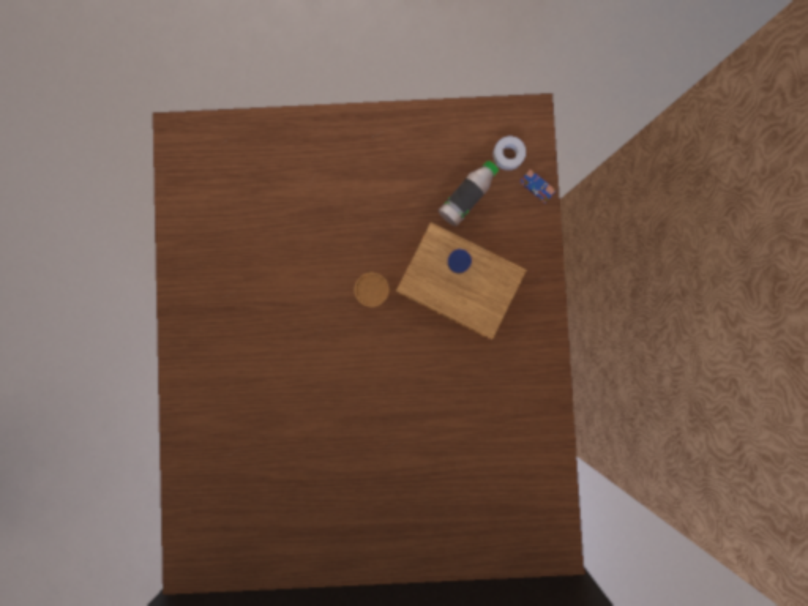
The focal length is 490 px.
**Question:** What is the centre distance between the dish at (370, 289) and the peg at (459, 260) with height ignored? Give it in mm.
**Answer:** 176

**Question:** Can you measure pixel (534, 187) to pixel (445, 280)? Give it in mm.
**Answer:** 262

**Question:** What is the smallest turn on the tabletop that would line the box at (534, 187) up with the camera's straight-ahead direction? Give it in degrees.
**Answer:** 45

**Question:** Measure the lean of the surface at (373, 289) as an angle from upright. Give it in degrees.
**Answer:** 90

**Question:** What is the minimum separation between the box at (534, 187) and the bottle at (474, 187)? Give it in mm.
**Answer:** 50

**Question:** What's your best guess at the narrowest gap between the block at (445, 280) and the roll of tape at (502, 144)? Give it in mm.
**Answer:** 172

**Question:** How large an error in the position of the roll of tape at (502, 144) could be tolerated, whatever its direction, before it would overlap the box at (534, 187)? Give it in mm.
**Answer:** 22

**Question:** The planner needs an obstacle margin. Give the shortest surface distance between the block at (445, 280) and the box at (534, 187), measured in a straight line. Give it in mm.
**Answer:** 146

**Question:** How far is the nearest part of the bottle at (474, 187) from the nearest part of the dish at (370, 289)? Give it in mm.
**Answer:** 169

